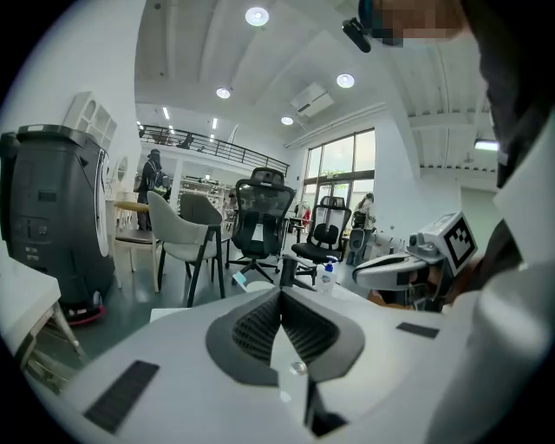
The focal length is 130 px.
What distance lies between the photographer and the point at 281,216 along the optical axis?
1221 mm

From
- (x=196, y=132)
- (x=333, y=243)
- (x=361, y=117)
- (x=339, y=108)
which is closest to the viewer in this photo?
(x=333, y=243)

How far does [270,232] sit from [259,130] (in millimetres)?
6320

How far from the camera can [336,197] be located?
5.499 ft

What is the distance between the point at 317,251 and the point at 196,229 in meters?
1.19

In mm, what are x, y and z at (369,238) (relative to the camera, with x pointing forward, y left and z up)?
(2722, -2183, -395)

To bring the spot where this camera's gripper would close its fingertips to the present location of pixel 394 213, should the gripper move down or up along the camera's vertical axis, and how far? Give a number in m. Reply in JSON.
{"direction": "up", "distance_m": 0.274}

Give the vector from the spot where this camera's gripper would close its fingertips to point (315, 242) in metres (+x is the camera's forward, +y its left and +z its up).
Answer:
(1.634, -0.505, -0.223)

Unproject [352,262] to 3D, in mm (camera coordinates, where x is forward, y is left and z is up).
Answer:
(2581, -1640, -881)

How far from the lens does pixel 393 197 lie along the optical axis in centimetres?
276.9

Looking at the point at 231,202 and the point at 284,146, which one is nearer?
the point at 231,202

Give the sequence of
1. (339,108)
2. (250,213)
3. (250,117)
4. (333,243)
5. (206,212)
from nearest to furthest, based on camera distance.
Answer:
(206,212)
(250,213)
(333,243)
(339,108)
(250,117)

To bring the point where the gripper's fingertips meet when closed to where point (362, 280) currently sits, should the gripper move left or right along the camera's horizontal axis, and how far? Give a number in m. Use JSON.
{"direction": "right", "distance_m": 0.109}

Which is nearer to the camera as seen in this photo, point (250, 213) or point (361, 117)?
point (250, 213)

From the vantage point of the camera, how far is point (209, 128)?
188.16 inches

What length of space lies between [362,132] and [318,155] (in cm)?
214.4

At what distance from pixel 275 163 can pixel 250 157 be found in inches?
52.94

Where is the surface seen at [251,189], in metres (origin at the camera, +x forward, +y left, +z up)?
(1.109, 0.225, 0.287)

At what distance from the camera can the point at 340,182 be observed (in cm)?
455.7

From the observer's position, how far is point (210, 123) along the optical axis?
4.70m

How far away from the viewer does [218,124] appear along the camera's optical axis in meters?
4.89

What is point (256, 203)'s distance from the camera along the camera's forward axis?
1163 millimetres

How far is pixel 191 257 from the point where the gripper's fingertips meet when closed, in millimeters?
789

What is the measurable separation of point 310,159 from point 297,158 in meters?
0.65

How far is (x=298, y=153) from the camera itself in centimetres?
622.3

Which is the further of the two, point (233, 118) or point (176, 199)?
point (233, 118)

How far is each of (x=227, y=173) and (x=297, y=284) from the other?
244.34 inches
